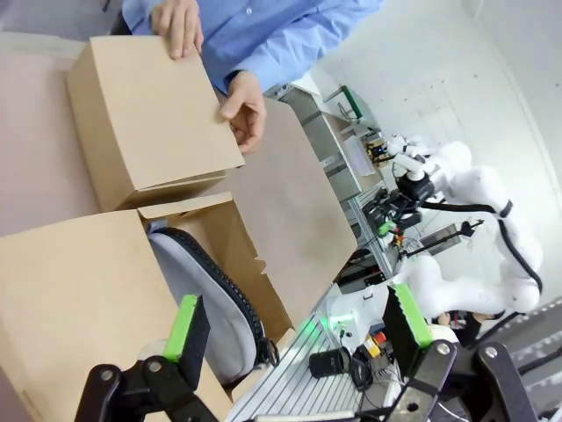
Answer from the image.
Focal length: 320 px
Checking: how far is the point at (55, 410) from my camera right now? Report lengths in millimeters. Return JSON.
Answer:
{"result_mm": 152}
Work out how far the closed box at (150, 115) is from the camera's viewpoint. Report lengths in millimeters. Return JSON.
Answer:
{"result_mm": 387}
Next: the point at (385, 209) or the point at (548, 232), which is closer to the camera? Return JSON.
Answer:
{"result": "point at (385, 209)"}
